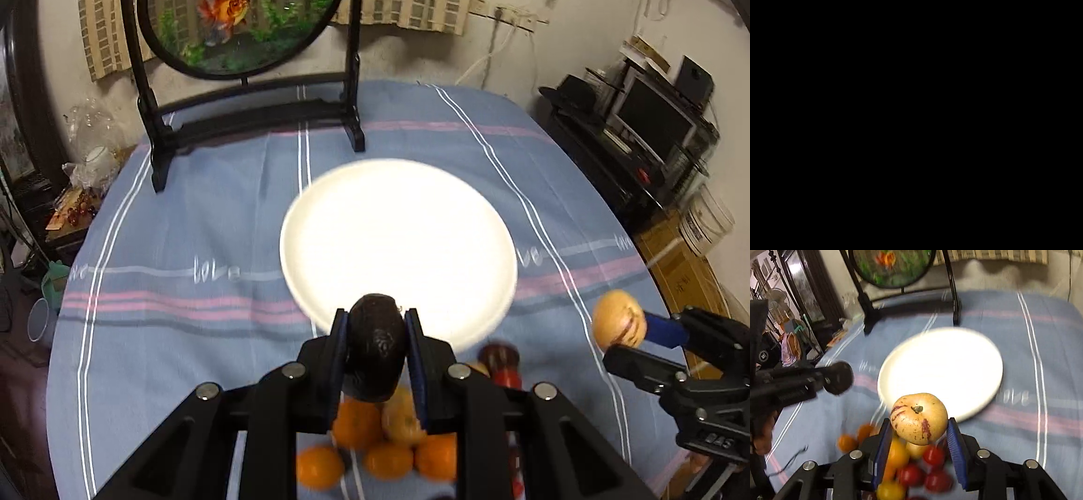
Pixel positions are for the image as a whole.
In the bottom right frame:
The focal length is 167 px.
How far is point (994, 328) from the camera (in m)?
0.396
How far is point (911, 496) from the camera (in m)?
0.203
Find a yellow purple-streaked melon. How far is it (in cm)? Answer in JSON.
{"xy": [918, 418], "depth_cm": 10.4}
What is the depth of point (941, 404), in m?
0.113
